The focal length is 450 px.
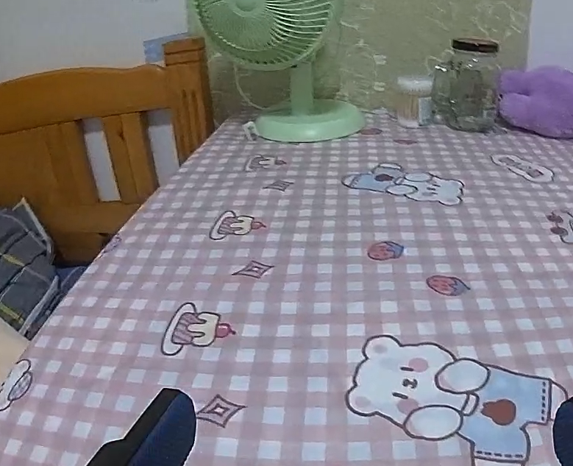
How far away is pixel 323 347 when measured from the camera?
288 millimetres

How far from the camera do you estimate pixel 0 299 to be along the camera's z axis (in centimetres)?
75.5

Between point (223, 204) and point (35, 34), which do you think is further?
point (35, 34)

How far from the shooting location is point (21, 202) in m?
0.956

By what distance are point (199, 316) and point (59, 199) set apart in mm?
798

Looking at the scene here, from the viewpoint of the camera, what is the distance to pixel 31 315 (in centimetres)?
78.5

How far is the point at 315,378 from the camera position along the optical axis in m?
0.266

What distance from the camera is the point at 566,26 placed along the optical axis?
0.605 m

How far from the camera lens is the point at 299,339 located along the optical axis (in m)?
0.297

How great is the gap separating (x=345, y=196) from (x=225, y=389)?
0.267m

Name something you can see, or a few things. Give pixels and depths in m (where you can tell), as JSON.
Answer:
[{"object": "green fan", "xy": [268, 2], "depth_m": 0.501}, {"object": "purple plush", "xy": [563, 101], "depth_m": 0.586}, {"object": "small container", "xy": [413, 97], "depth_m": 0.635}, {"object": "glass jar", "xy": [465, 83]}]

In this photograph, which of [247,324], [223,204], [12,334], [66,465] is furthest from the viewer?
[12,334]

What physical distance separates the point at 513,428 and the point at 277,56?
512 millimetres

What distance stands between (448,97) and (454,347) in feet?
1.560

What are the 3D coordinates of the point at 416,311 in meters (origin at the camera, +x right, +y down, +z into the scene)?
(0.092, 0.055, 0.308)

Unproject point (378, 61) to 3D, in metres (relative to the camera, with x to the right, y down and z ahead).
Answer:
(0.146, -0.293, 0.718)

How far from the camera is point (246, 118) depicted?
2.483ft

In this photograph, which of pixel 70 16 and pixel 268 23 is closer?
pixel 268 23
